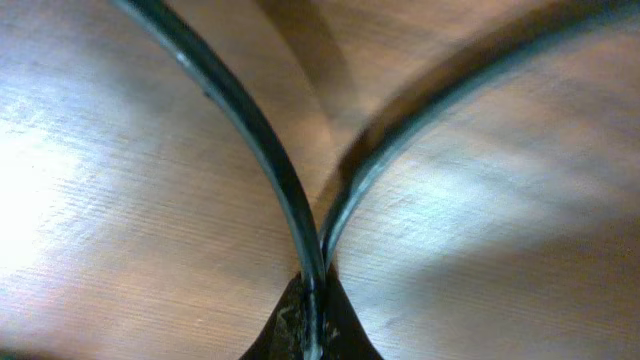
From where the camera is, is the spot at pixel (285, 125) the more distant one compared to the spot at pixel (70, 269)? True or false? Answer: false
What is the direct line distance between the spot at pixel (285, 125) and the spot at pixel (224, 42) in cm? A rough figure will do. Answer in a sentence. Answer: The 3D distance between the spot at pixel (285, 125) and the spot at pixel (224, 42) comes to 2 cm.
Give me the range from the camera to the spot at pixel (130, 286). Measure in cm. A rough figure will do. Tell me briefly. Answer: The spot at pixel (130, 286) sits 10 cm from the camera.
